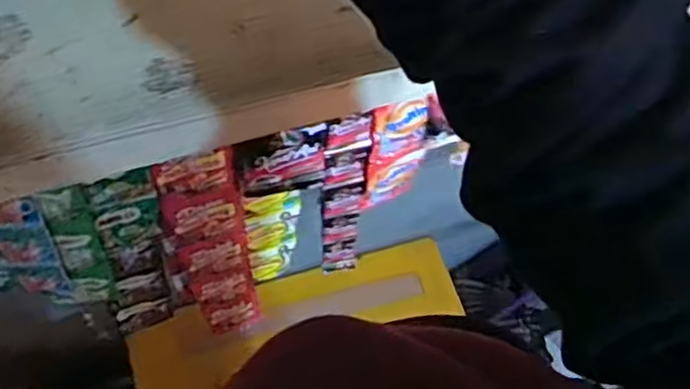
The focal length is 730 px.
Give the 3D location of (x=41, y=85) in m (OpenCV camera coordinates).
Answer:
(-0.180, -0.064, 0.431)

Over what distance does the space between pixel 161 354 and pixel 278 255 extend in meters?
0.652

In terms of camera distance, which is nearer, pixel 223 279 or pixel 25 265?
pixel 25 265

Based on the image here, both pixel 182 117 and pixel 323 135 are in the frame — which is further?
pixel 323 135

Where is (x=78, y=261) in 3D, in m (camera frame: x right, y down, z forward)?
(-0.295, 0.074, 0.804)

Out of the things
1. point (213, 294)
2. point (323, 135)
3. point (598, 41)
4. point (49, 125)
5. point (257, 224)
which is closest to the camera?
point (598, 41)

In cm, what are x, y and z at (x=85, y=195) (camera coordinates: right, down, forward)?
(-25.2, 0.0, 70.6)

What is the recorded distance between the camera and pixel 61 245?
2.522 feet

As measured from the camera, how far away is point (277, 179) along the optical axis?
778 millimetres

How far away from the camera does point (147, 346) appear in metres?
1.563

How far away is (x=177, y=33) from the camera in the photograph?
50.3 centimetres

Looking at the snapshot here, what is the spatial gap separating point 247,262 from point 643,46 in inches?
33.04

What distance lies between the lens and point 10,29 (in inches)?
17.77

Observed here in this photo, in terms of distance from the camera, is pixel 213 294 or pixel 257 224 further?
pixel 213 294

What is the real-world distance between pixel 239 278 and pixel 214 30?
59.2 cm

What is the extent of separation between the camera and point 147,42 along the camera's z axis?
450 mm

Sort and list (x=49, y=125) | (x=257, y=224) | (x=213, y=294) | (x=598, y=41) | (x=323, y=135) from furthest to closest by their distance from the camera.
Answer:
1. (x=213, y=294)
2. (x=257, y=224)
3. (x=323, y=135)
4. (x=49, y=125)
5. (x=598, y=41)

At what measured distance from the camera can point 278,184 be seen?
79.3 cm

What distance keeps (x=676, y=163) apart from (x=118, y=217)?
2.127 ft

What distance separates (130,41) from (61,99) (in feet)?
0.186

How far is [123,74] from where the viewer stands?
17.33 inches

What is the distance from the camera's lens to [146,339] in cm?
156.7

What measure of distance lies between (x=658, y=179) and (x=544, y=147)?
3.5cm
